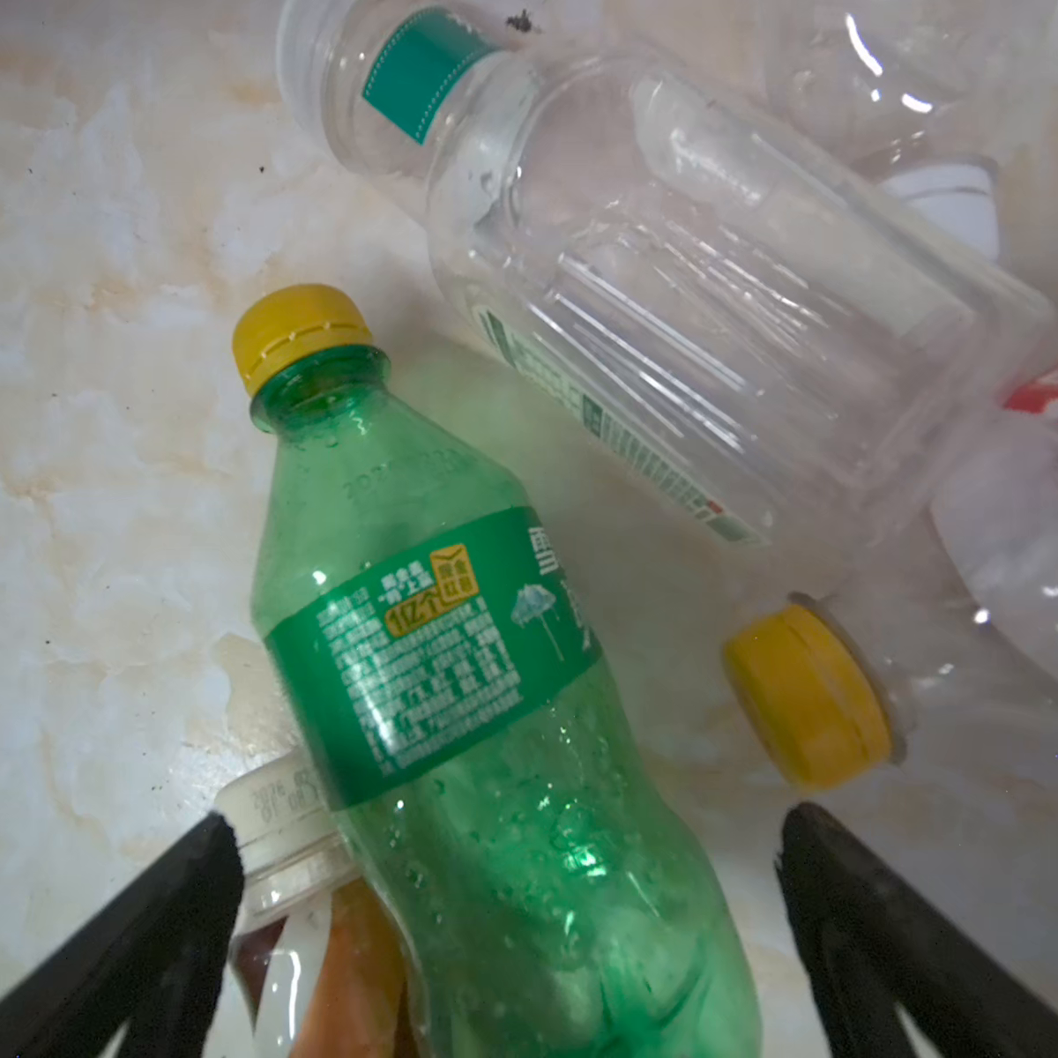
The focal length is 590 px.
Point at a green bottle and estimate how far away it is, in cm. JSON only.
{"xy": [541, 875], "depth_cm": 9.2}
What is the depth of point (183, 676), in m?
0.17
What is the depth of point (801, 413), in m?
0.10
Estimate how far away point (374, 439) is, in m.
0.12
